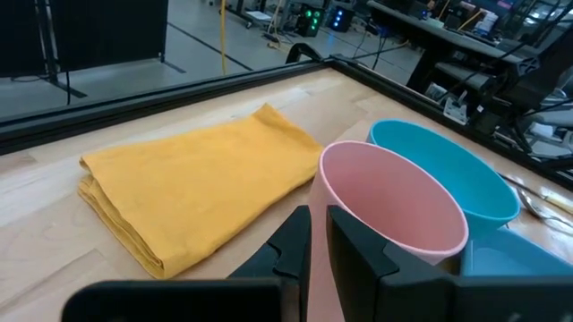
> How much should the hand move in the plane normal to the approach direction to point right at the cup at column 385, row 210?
5.2 cm right / 3.7 cm down.
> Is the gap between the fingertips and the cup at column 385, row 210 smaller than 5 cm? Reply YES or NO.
NO.
